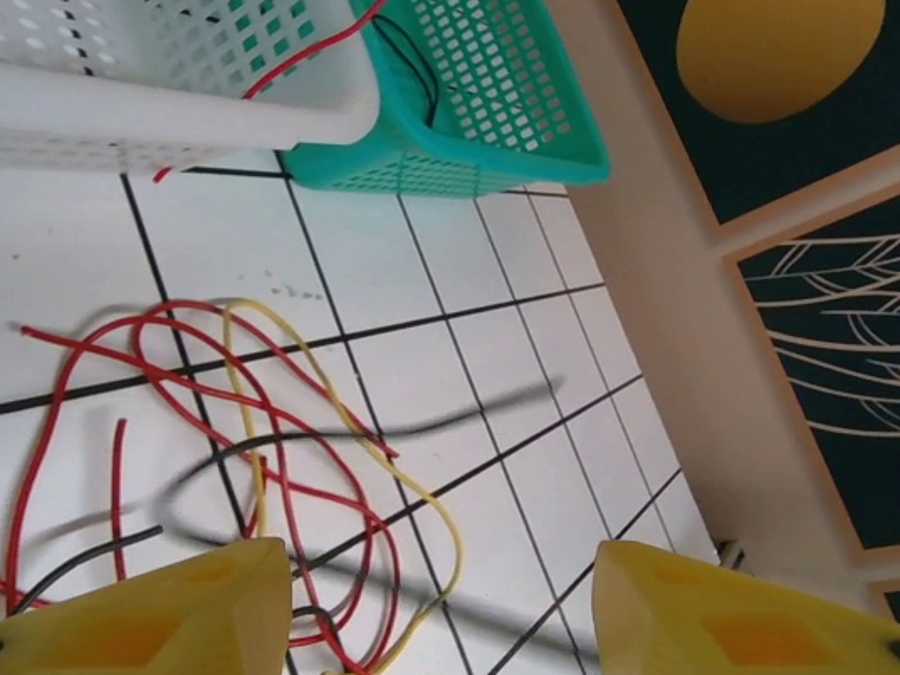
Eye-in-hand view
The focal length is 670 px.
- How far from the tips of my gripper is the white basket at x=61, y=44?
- 0.307 meters
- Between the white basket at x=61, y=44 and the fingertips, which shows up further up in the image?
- the white basket at x=61, y=44
